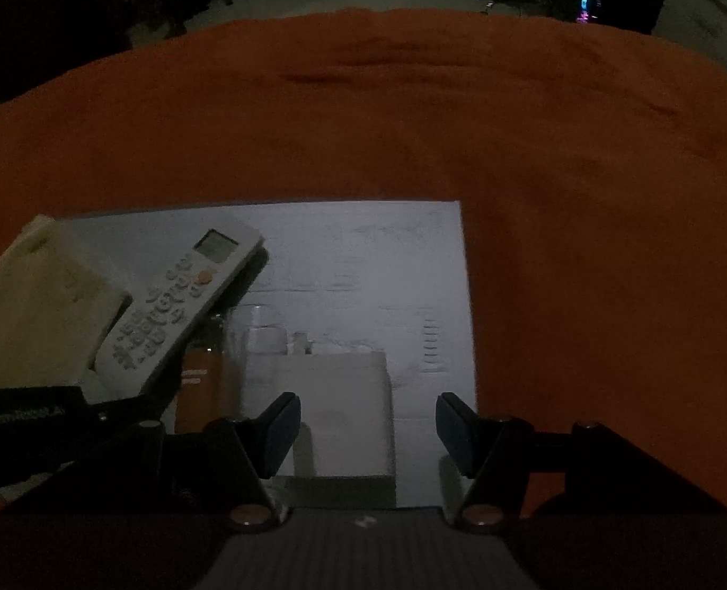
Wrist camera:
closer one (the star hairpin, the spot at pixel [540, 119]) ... Can't see any star hairpin
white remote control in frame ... Yes
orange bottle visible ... Yes
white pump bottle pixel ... White pump bottle not found
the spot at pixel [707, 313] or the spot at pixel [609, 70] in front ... spot at pixel [707, 313]
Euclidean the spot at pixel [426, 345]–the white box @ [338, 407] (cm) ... 6.3
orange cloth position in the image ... [423, 126]
